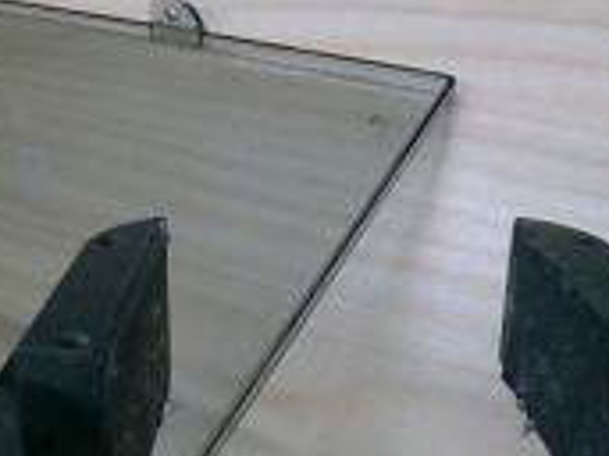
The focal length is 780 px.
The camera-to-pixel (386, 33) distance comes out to 214 millimetres.
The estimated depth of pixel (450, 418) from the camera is 162 millimetres.
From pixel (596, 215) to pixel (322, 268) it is 63 millimetres.
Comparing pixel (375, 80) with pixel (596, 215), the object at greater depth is pixel (375, 80).
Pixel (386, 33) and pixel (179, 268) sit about 85 millimetres from each other.
